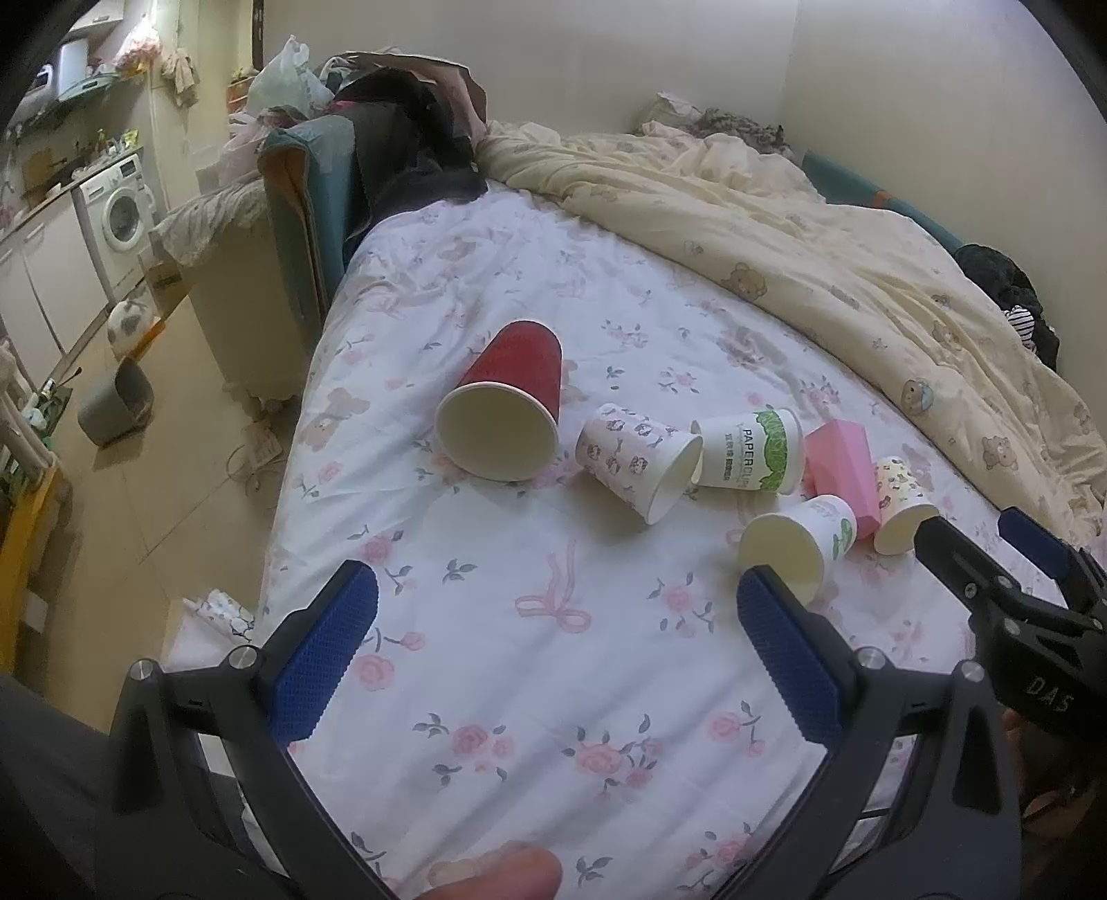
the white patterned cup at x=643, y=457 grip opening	0.056 m
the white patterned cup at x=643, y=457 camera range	0.268 m
